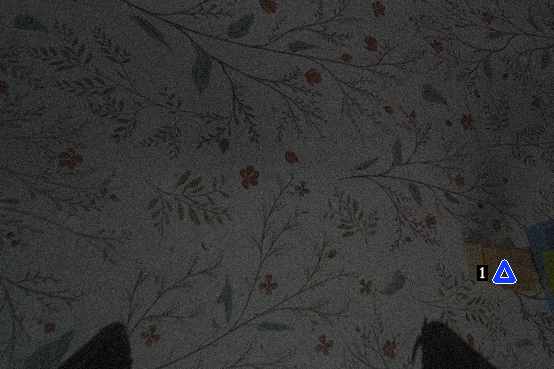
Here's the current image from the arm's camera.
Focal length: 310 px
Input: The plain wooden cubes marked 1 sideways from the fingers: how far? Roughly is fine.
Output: To line the gripper up with the plain wooden cubes marked 1, it needs to move 19 centimetres to the right.
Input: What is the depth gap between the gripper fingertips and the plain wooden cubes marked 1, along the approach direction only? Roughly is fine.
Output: The forward offset of the plain wooden cubes marked 1 from the gripper's fingertips along the gripper's axis is 13 centimetres.
